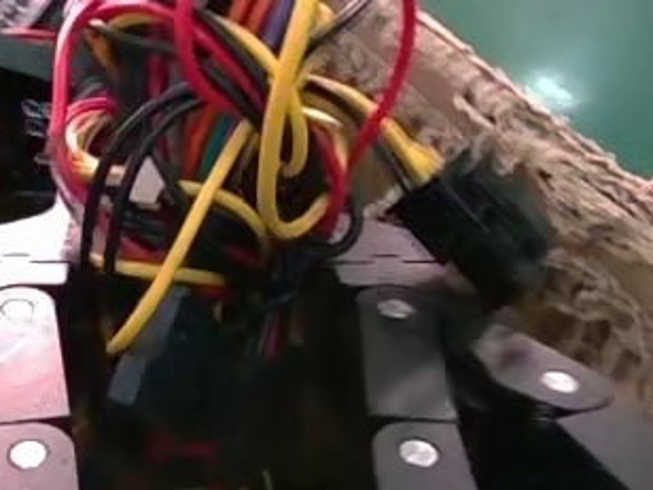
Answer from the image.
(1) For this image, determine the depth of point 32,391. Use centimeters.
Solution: 9.9 cm.
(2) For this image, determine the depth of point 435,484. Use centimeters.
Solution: 9.3 cm.
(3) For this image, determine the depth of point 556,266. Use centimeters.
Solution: 16.3 cm.
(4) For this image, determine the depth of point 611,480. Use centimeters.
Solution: 9.7 cm.
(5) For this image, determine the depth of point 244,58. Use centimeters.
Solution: 12.4 cm.
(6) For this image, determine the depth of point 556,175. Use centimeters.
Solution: 16.2 cm.
